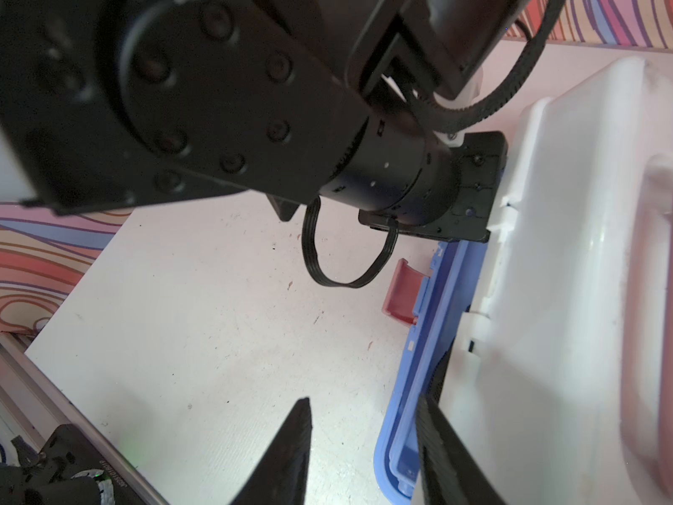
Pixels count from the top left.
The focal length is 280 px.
If this scene were split into depth-ordered layers for compositing, would the layer for the pink-red latch sit below the layer for the white lid?

yes

If you faced the camera, which of your ears, right or left, would be farther from the white lid?

right

If I add a logo on one half, which half keeps it off the white lid, left or right?

left

If a ripple spread out evenly in all directions from the camera, which object would it pass first, the pink-red latch or the white lid?

the white lid

